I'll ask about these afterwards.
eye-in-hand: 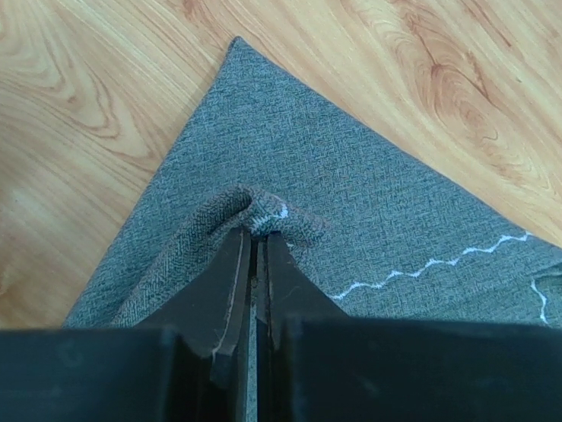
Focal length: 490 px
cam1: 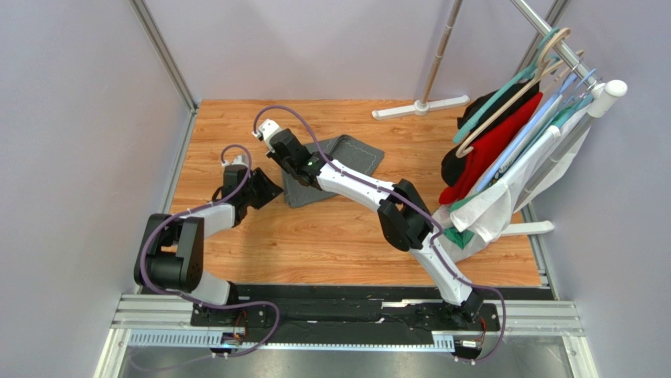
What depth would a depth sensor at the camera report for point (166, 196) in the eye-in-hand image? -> About 241 mm
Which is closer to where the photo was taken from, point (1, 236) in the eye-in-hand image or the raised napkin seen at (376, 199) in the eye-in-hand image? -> Point (1, 236) in the eye-in-hand image
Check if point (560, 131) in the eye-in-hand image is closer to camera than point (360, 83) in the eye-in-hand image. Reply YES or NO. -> NO
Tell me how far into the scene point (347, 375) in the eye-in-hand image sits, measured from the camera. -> About 33 mm
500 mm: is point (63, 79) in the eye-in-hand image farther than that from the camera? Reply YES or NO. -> NO
